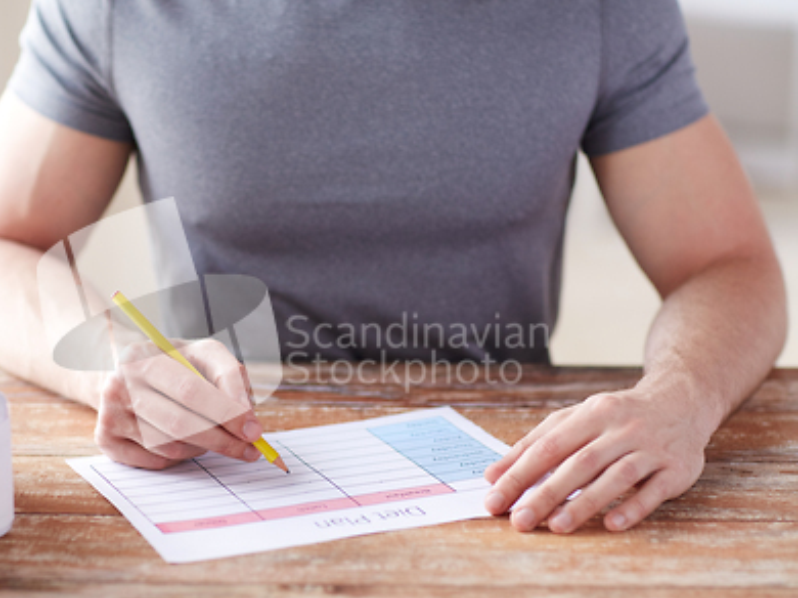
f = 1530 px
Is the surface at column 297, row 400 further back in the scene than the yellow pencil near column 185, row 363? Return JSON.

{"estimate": true}

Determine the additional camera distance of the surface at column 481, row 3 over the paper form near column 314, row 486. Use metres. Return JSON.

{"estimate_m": 0.39}

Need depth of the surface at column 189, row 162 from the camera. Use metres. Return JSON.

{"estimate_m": 1.50}

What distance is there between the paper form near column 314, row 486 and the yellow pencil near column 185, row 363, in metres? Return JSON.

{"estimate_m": 0.13}

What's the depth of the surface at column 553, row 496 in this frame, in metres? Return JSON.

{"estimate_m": 1.03}

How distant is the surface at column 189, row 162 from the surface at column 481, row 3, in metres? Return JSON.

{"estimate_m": 0.32}

